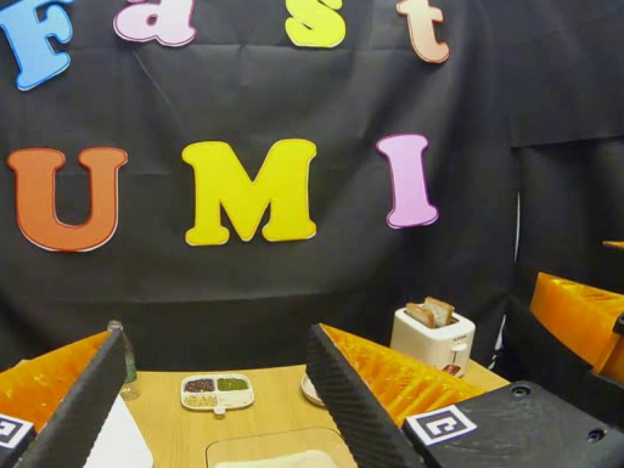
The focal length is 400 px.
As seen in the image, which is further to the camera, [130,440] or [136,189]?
[136,189]

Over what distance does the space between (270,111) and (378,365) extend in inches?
35.41

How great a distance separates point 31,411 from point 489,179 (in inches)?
47.57

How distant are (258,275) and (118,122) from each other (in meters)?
0.562

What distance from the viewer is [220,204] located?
0.927m

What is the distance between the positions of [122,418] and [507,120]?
130.9 centimetres

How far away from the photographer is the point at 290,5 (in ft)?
2.916

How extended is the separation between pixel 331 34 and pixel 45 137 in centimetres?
82.8

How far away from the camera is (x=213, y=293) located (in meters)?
0.938

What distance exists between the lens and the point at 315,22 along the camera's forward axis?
91.6cm

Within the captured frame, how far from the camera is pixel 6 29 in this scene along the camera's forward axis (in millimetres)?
640

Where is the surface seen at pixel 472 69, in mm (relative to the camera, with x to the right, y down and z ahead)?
(549, -555, 1075)

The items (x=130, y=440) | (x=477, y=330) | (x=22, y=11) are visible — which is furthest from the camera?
(x=477, y=330)

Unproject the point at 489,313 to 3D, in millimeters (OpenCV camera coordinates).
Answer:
(560, 298, 1106)

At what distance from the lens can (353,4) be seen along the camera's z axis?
3.118 ft

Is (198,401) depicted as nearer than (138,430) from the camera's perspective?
No

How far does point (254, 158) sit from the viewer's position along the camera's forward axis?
934 mm

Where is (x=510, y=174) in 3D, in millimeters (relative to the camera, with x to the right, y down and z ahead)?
(631, -174, 1096)

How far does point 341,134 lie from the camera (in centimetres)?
97.9

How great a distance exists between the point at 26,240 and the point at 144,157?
1.281ft

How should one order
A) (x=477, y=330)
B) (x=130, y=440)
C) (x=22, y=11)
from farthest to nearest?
1. (x=477, y=330)
2. (x=22, y=11)
3. (x=130, y=440)

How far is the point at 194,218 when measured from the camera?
2.998 ft

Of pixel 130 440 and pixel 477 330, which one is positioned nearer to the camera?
pixel 130 440
